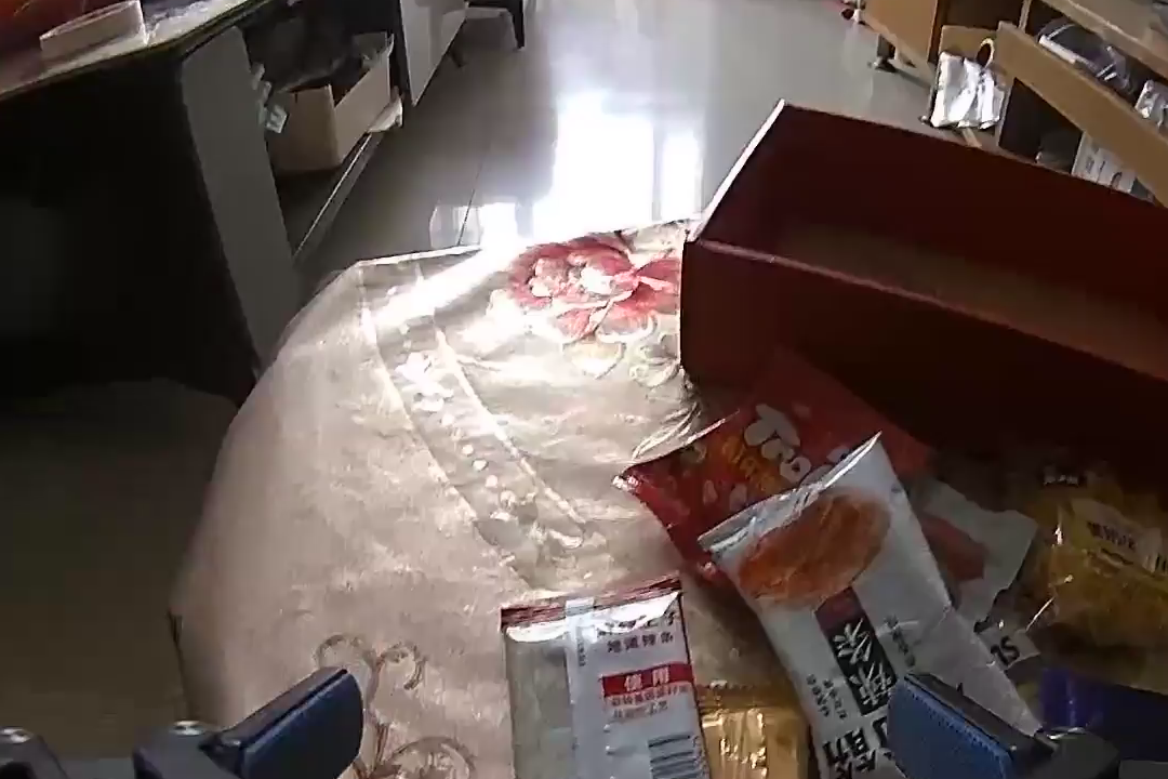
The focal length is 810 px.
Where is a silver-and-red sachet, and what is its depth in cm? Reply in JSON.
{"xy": [607, 734], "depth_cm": 23.4}
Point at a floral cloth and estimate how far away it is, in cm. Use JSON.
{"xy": [425, 432], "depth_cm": 33.7}
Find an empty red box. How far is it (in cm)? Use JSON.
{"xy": [964, 324], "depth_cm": 27.6}
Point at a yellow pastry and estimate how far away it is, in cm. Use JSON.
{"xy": [1116, 572], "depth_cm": 24.4}
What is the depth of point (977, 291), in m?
0.41
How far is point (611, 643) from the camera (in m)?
0.25
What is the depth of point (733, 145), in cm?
125.3
